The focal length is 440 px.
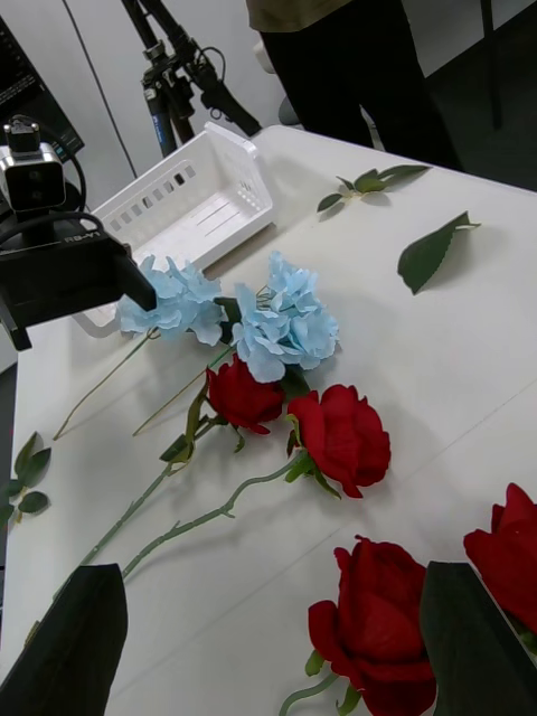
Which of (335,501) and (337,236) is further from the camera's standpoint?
(337,236)

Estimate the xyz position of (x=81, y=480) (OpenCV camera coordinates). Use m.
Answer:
(-0.219, 0.146, 0.528)

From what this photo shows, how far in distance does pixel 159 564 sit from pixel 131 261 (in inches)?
10.83

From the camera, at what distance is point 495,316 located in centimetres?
40.0

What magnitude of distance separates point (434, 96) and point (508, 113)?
52.4 centimetres

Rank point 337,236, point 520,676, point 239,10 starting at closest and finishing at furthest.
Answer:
1. point 520,676
2. point 337,236
3. point 239,10

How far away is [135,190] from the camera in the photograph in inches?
32.44

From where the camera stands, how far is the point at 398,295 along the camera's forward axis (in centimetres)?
47.4

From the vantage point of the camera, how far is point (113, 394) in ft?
2.008

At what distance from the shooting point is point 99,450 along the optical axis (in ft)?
1.796

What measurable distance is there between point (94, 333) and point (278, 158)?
0.494 meters

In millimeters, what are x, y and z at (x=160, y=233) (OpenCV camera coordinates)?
(-205, -253, 879)

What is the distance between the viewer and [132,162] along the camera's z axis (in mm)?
2193

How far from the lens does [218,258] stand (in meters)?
0.708

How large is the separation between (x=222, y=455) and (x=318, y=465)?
134 millimetres

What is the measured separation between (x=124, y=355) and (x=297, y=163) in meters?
0.465

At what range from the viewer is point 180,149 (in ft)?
2.614

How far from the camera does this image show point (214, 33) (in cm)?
190.2

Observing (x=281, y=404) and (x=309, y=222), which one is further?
(x=309, y=222)

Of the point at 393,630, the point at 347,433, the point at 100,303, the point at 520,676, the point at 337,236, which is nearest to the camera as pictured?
the point at 520,676

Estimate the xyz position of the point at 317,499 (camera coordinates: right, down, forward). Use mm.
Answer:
(46, 118, 369)

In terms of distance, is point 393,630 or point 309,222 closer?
point 393,630

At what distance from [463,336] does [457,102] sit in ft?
7.320
